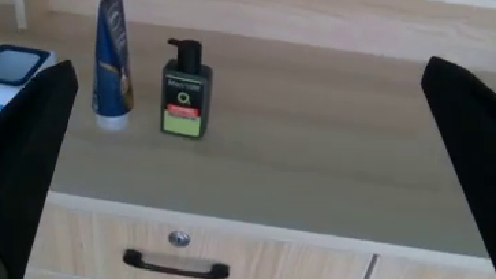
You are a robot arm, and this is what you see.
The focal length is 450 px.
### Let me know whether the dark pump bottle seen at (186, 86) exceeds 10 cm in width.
No

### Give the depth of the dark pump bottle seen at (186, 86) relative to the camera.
Around 565 mm

